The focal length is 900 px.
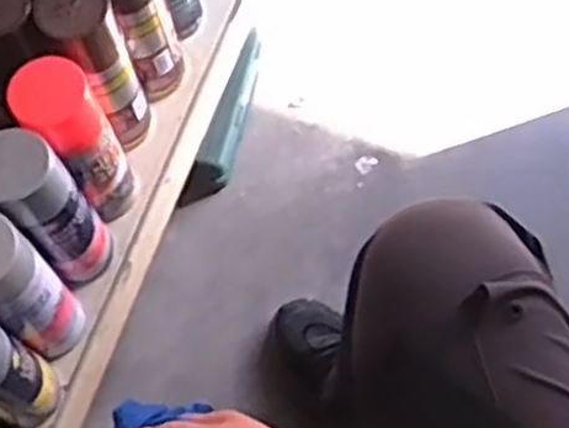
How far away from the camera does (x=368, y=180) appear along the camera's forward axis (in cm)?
105.5

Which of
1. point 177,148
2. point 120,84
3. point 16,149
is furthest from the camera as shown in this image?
point 177,148

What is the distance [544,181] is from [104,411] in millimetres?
551

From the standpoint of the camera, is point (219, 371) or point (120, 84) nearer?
point (120, 84)

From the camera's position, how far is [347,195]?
105.7cm

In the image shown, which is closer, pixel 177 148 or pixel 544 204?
pixel 177 148

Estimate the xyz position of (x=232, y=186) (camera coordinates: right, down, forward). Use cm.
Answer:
(-6.1, -3.1, 105.8)

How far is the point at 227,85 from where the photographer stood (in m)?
0.993

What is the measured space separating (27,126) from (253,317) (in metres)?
0.375

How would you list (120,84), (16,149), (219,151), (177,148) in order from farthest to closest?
(219,151), (177,148), (120,84), (16,149)

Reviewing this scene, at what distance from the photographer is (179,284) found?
3.240ft

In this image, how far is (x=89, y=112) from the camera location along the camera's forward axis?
74.0 cm

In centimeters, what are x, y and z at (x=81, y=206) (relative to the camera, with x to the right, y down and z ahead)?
(-17.1, -0.6, 77.0)

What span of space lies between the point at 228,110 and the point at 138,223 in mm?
195

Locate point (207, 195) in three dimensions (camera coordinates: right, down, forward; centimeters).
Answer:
(-8.9, -2.1, 104.9)

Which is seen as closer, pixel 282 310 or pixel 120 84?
pixel 120 84

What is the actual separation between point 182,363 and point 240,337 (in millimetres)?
68

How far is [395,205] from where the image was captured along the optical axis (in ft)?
3.438

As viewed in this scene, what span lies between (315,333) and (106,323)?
0.210 m

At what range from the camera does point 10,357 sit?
69.2 centimetres

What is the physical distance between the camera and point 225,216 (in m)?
1.053

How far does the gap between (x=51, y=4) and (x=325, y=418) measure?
0.480 meters

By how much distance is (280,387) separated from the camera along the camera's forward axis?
953 mm
